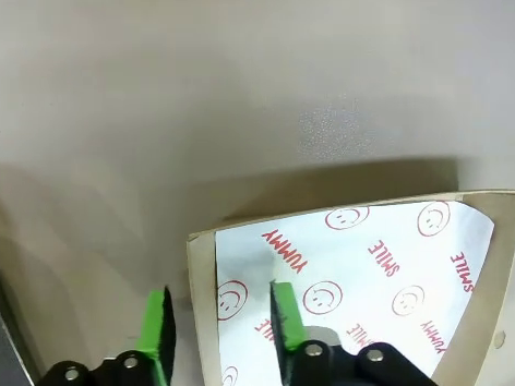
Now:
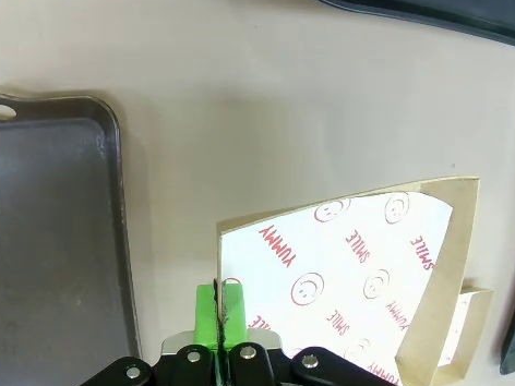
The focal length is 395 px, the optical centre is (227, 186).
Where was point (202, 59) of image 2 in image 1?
[152, 78]
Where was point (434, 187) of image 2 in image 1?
moved
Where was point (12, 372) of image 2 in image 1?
out of view
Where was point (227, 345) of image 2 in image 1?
on the gripper
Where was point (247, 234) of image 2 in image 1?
moved
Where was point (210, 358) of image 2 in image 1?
on the gripper
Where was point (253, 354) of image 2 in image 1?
on the gripper
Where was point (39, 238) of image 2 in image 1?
out of view
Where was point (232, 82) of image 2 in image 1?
[230, 125]
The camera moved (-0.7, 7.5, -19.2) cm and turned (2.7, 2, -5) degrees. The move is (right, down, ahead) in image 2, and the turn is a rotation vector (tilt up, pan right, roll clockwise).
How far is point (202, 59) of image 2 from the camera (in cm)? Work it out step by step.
In image 1: (152, 78)
Lens distortion: small
Without the rotation = (152, 78) rotated by (-2.7, -2, 5) degrees = (147, 90)
Shift in x = 147 - 202 = -55 px
Pixels from centre = 147 - 227 = -80 px
Depth = (focal length * move right - pixels from centre * move ahead) / shift = (395 * (-0.7) - (-80) * (-19.2)) / (-55) = (-276.5 - 1536) / (-55) = -1812.5 / (-55) = 33.0 cm
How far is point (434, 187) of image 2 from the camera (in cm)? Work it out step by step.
In image 1: it moved, so can't triangulate
Depth ~ 16.5 cm
